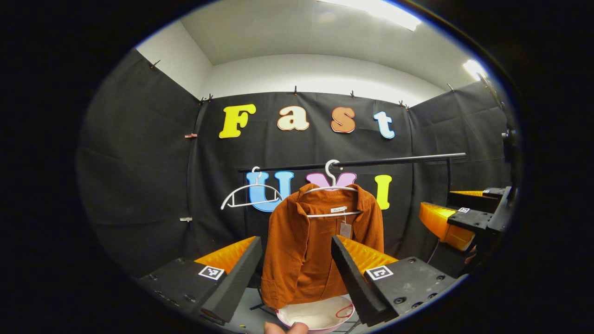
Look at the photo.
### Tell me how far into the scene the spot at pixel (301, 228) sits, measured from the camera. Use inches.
17.6

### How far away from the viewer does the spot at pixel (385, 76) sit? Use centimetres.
124.9

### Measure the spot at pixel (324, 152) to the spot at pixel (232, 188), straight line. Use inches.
28.1

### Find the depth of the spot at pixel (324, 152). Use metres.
1.028

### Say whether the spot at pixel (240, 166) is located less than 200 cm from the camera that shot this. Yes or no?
yes

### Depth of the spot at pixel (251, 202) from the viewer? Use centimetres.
96.7

